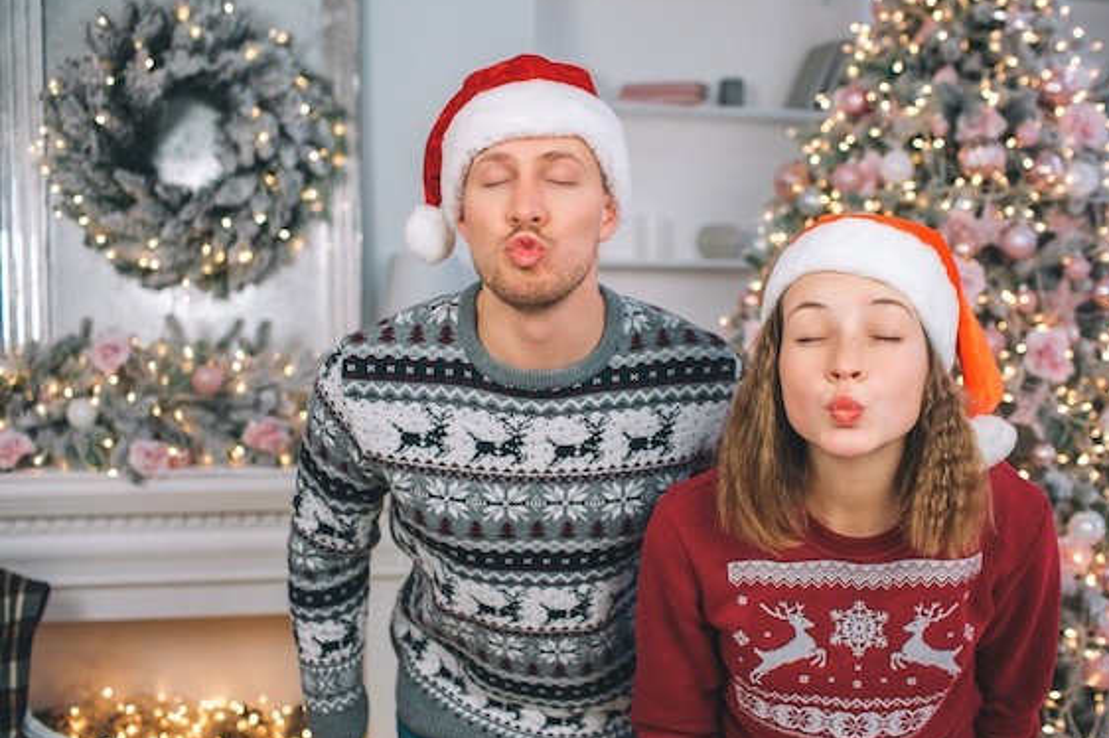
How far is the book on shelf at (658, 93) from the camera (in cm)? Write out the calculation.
Opposite edges: (618, 94), (708, 94)
Real size ≈ 30.8 cm
Apparent size = 708 - 618 = 90 px
Focal length ≈ 1020 px
Distance = focal length × real size / apparent size = 1020 × 30.8 / 90 = 349.1 cm
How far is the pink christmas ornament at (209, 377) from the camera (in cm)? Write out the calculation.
Opposite edges: (209, 361), (209, 397)
Real size ≈ 8.1 cm
Apparent size = 397 - 361 = 36 px
Distance = focal length × real size / apparent size = 1020 × 8.1 / 36 = 229.5 cm
